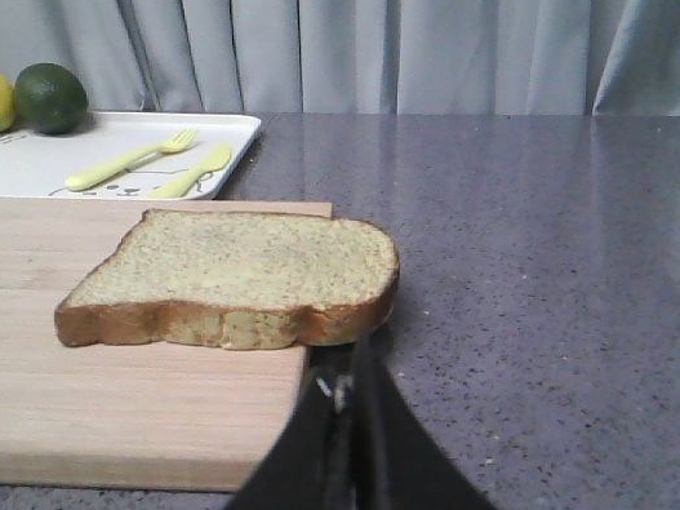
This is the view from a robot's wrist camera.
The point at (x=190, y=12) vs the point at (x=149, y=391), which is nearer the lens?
point at (x=149, y=391)
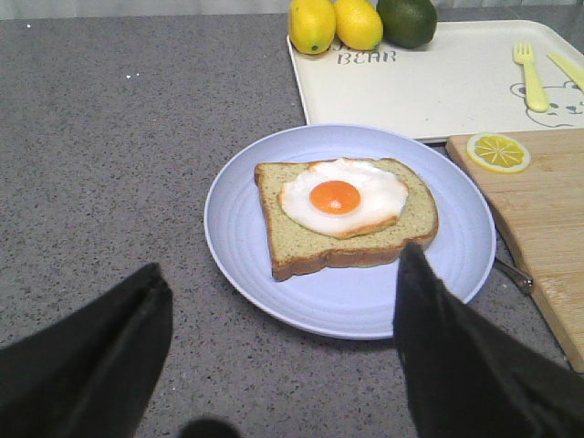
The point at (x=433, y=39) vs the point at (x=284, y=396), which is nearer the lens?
point at (x=284, y=396)
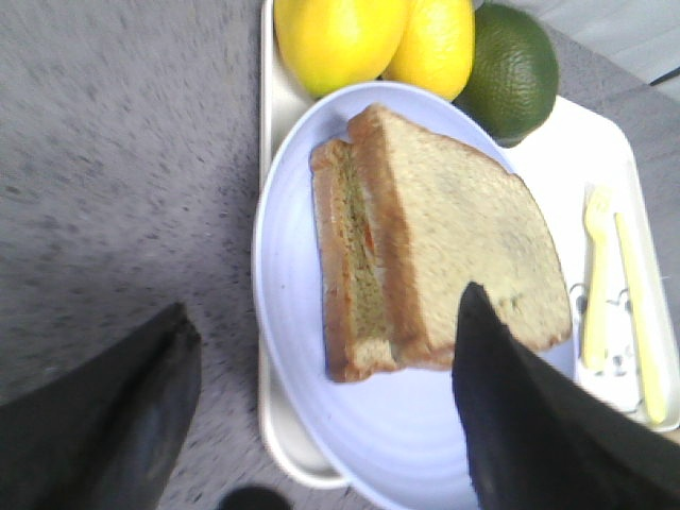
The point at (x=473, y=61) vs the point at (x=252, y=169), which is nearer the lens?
point at (x=252, y=169)
